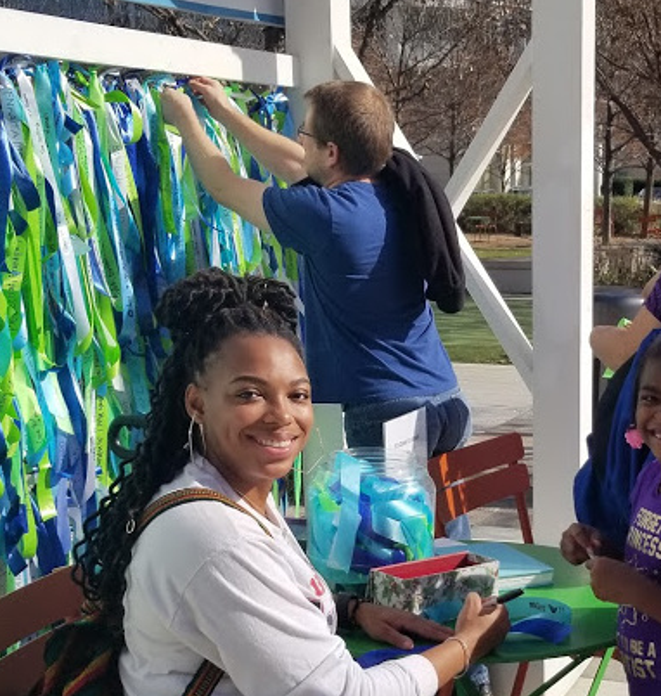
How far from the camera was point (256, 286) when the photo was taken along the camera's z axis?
250 centimetres

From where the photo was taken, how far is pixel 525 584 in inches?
123

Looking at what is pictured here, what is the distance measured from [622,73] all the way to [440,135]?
17988mm

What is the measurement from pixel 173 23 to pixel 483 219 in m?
30.1

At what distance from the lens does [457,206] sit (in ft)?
15.1

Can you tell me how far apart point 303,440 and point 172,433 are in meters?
0.22

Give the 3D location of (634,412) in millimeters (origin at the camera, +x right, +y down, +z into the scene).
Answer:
(671, 143, 3130)

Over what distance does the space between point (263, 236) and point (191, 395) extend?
1.96 metres

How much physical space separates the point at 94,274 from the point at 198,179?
551 millimetres

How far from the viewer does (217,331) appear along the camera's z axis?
237 centimetres

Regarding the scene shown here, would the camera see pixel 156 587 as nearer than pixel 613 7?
Yes

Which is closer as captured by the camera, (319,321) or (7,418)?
(7,418)

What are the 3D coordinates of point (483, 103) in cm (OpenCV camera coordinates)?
(216, -346, 1992)

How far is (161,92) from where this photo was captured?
3666 mm

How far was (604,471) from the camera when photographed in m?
3.26

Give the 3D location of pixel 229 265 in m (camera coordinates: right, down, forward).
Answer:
(-0.29, -0.23, 4.00)

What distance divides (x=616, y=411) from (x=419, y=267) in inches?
36.7

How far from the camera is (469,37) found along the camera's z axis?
13.1m

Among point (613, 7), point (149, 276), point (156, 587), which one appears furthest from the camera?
point (613, 7)

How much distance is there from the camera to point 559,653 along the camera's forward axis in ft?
8.98

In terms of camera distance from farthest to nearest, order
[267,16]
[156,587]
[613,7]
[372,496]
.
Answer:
[613,7], [267,16], [372,496], [156,587]

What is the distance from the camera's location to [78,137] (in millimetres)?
3298

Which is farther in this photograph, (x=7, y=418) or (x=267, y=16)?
(x=267, y=16)
